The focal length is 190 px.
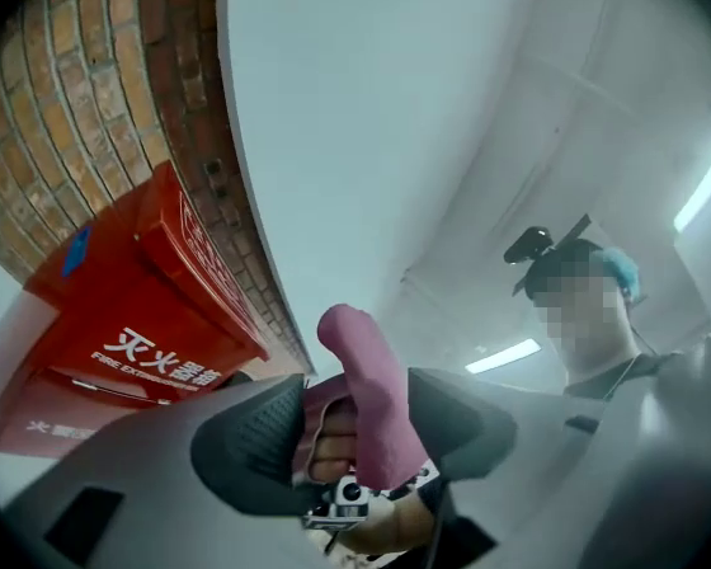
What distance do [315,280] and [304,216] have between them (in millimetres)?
380

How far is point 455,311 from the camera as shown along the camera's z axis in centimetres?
221.5

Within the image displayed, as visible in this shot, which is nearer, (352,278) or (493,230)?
(352,278)

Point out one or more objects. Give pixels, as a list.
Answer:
- cloth (372,384)

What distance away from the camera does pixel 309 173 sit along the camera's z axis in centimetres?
45.9

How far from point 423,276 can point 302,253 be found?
80.94 inches

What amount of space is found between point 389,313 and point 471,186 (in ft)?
7.928

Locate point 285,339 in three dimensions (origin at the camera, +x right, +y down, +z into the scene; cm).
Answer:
(-55.8, 44.1, 143.4)

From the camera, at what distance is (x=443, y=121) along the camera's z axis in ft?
2.208

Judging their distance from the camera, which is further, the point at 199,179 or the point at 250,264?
the point at 250,264

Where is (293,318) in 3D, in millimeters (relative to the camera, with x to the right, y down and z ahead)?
(-338, 186, 1013)

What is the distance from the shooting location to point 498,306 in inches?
77.83

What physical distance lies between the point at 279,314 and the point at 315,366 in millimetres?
1528

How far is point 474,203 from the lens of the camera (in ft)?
5.092

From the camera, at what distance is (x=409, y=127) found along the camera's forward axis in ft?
1.887

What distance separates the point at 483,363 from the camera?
7.163ft

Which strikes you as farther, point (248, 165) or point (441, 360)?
point (441, 360)

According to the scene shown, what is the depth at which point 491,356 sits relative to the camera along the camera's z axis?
2.021 m
